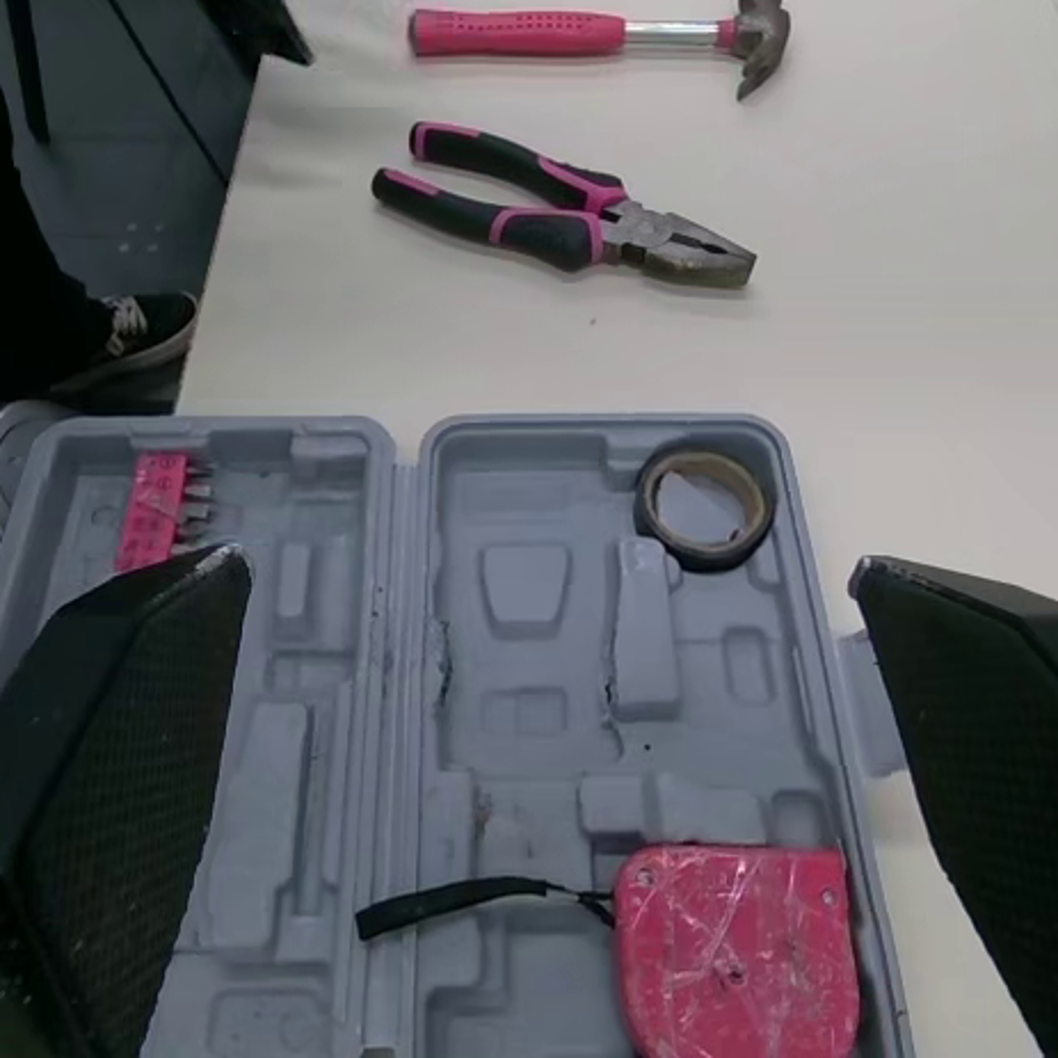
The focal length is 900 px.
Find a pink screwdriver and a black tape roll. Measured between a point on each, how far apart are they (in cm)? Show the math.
Pink screwdriver: pixel (755, 35), depth ≈ 40.1 cm
Black tape roll: pixel (700, 556), depth ≈ 27.5 cm
Offset across the image ≈ 23.6 cm
Depth offset = 40.1 - 27.5 = 12.6 cm
Straight-line distance = √(offset across the image² + depth offset²) = √(23.6² + 12.6²) = 26.8 cm
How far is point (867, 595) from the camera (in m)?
0.10
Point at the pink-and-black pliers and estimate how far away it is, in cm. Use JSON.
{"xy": [592, 225], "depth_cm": 34.7}
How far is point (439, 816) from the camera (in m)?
0.23
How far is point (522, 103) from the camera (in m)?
0.41
